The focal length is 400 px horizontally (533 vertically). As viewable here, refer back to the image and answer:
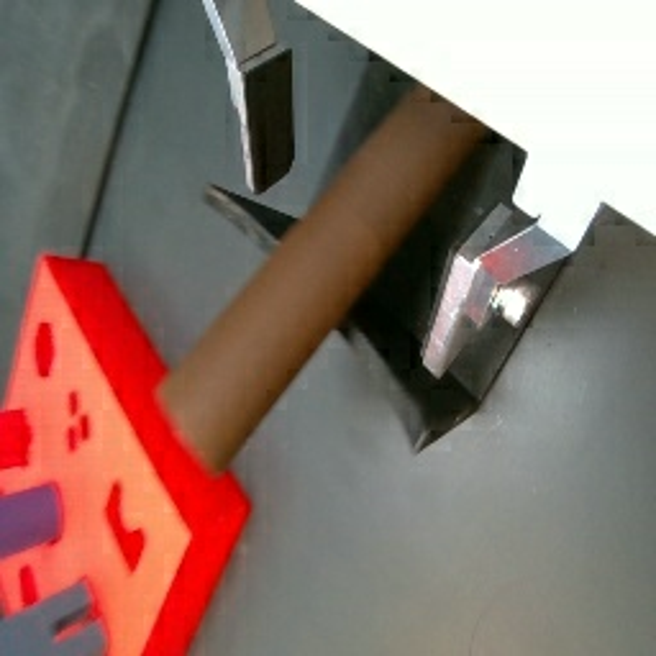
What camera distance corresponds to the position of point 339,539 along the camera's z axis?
0.726 feet

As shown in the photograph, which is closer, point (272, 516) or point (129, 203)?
point (272, 516)

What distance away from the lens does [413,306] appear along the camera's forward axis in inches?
7.51

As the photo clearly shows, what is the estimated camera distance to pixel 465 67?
0.072 metres

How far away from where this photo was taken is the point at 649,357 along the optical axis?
0.485ft

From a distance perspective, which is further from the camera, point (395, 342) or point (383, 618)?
point (383, 618)

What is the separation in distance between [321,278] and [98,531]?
23.0 cm

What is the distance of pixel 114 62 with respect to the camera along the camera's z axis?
32.3cm

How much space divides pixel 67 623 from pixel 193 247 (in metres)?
0.210

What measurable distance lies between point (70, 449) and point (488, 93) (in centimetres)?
32.2

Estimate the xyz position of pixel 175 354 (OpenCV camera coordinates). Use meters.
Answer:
(-0.109, 0.014, 0.302)

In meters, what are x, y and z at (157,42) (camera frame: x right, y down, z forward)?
(-0.130, -0.174, 0.319)

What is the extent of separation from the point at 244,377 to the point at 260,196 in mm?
150

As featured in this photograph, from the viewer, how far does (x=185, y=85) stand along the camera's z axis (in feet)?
0.980

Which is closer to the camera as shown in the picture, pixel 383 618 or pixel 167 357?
pixel 383 618

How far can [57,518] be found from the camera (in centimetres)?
29.4

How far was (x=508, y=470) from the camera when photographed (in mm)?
174
